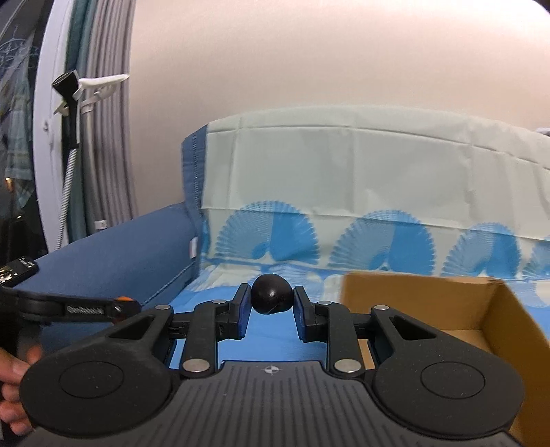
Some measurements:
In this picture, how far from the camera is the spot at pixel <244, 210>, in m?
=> Roughly 0.650 m.
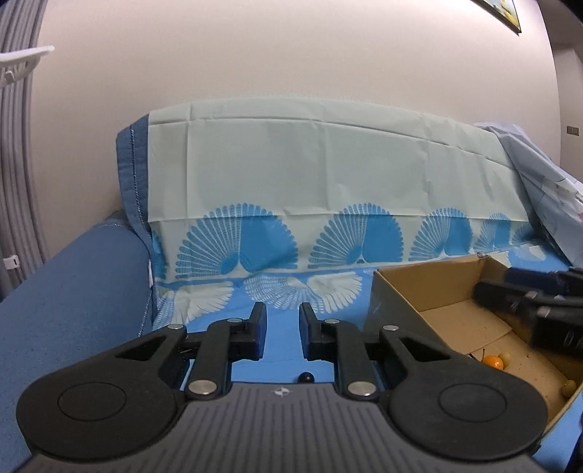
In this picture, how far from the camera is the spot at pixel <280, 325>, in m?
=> Roughly 0.471 m.
